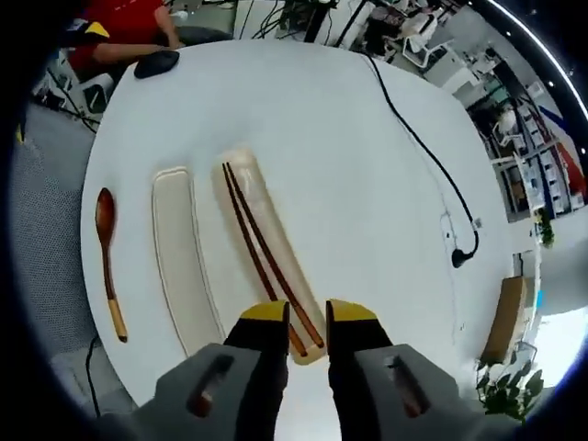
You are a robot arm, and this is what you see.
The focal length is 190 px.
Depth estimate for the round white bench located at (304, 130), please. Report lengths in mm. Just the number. 252
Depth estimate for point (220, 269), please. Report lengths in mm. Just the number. 182
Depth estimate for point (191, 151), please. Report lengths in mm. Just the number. 201
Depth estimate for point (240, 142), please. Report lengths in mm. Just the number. 221
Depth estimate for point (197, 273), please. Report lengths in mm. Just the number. 173
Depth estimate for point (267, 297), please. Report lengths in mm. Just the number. 187
